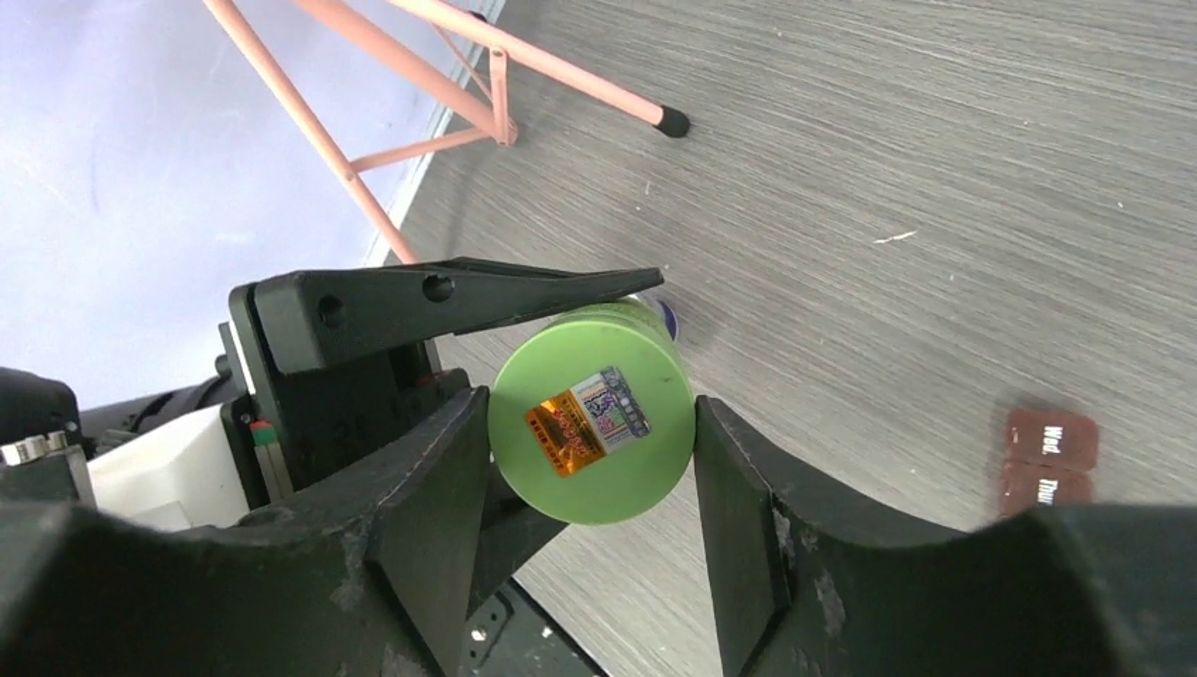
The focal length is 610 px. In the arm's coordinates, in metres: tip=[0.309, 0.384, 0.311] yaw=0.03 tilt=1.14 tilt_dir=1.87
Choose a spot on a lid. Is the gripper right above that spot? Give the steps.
Lid: at (593, 423)
Spot straight below the gripper: (589, 409)
Gap right in the image: about 0.005 m
Gap up in the image: about -0.003 m
Image right, in the arm's axes = (cos(yaw), sin(yaw)) = (cos(0.03), sin(0.03)) = (1.000, 0.030)
Image up, in the arm's axes = (-sin(yaw), cos(yaw)) = (-0.030, 1.000)
Move = gap right * image right + gap up * image up = 0.005 * (1.000, 0.030) + (-0.003) * (-0.030, 1.000) = (0.005, -0.003) m
Target = tip + move = (0.309, 0.384) + (0.005, -0.003) = (0.314, 0.381) m
Length of the move = sqrt(0.005^2 + (-0.003)^2) = 0.006 m
Lined up (within 0.02 m)? 0.006 < 0.02, so yes
